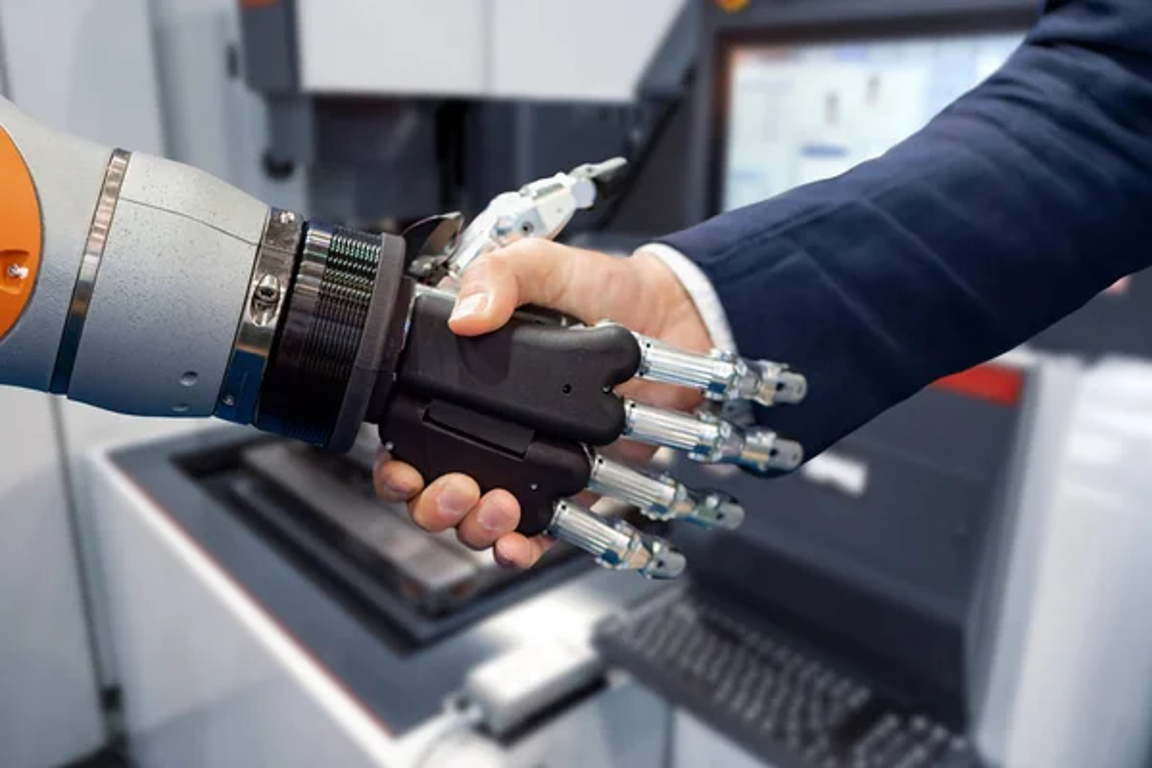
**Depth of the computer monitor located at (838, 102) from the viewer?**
1.186m

